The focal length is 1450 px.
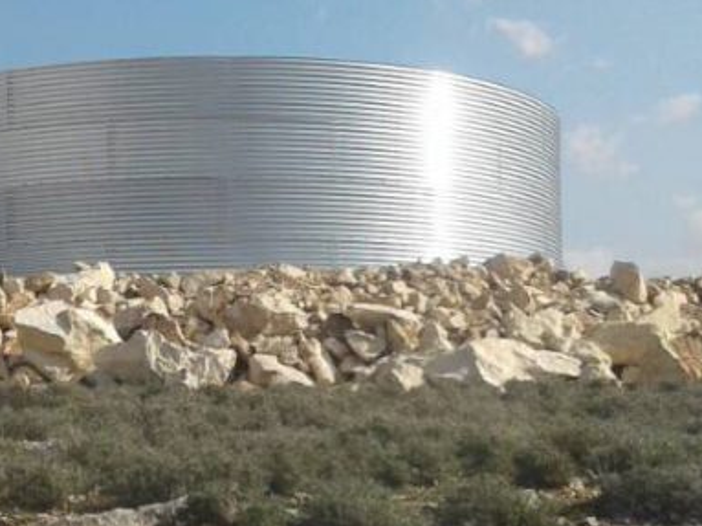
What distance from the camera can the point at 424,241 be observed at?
2834 cm

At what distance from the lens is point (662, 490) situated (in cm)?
922

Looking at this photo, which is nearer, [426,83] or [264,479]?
[264,479]

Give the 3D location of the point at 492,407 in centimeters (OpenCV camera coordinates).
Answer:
(128, 132, 1334)

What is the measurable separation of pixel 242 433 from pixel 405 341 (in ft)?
22.8

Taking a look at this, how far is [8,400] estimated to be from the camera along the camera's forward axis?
44.6 feet

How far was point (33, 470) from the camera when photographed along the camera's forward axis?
29.9 ft

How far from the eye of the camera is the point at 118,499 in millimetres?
9010

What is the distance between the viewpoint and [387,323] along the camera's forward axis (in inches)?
726

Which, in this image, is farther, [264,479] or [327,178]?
[327,178]

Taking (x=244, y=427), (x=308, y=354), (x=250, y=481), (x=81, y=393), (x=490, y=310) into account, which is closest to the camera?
(x=250, y=481)

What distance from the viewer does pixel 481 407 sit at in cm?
1328

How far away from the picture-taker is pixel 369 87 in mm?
28610

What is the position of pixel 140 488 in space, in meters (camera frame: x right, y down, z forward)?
(-1.32, 1.42, 9.03)

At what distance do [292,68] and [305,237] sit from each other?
11.1 feet

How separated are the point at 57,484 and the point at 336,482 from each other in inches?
68.7

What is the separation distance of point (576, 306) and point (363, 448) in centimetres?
1138

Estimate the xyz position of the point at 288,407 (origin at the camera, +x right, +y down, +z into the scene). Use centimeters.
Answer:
(-56, 130, 1303)

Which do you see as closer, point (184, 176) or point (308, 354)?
point (308, 354)

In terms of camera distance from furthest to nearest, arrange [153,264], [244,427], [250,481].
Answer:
1. [153,264]
2. [244,427]
3. [250,481]

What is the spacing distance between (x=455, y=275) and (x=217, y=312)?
5.15m

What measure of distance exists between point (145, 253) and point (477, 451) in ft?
56.1

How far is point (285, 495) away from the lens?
926 cm
